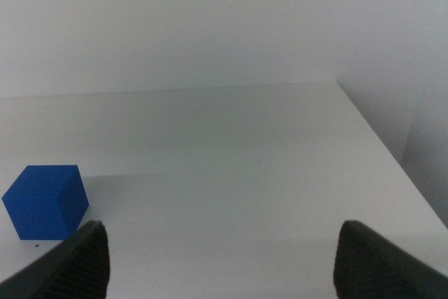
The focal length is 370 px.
- Do you know how wide the blue cube at column 46, row 202 is?
A. 7.6 cm
B. 5.0 cm
C. 11.5 cm
- A
